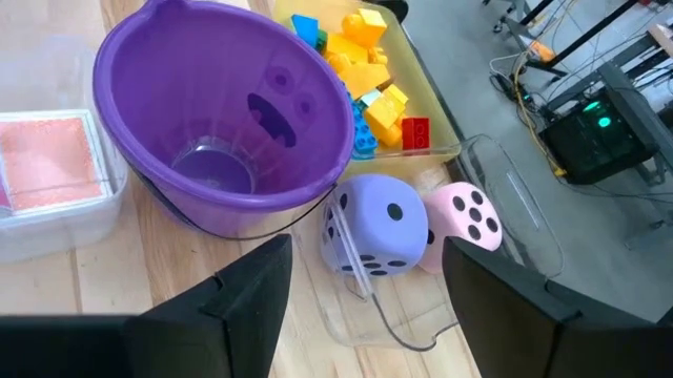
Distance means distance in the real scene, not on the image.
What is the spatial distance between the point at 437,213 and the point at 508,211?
4.26 inches

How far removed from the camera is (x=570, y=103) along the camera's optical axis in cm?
268.1

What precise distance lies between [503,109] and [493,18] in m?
1.31

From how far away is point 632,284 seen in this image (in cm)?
225.5

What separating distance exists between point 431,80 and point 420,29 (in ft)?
1.76

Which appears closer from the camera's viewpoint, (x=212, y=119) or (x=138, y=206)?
(x=138, y=206)

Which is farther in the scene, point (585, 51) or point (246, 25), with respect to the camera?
point (585, 51)

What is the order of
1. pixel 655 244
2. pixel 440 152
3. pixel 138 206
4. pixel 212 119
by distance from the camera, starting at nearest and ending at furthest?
1. pixel 138 206
2. pixel 212 119
3. pixel 440 152
4. pixel 655 244

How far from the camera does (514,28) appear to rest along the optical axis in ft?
9.92

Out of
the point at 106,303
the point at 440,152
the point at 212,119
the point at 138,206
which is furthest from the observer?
the point at 440,152

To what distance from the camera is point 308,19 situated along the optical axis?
40.9 cm

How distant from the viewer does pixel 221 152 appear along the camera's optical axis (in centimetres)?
34.6

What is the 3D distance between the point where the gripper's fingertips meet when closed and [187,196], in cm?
12.1

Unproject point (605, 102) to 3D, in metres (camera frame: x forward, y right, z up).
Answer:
(2.295, 1.819, 0.595)

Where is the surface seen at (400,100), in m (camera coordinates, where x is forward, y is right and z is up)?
(0.474, 0.088, 0.125)

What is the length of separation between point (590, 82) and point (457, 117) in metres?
1.14

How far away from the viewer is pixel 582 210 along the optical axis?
240.8cm

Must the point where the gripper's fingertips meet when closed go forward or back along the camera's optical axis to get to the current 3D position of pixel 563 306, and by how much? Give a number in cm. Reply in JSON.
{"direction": "back", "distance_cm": 4.7}

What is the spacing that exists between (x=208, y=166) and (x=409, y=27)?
2562 millimetres

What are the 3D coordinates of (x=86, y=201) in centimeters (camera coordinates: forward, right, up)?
(25.6, -18.8, -0.8)

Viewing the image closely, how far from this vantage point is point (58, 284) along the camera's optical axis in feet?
0.80

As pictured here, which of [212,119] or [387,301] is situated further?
[387,301]

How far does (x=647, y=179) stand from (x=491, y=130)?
1906 mm

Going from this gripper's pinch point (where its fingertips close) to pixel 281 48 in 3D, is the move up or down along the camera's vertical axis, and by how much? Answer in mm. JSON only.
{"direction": "up", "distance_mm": 135}

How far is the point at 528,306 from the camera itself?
6.6 cm

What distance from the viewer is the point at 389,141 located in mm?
446

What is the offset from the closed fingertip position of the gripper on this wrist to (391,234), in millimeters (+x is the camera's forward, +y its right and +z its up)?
(187, 37, -20)
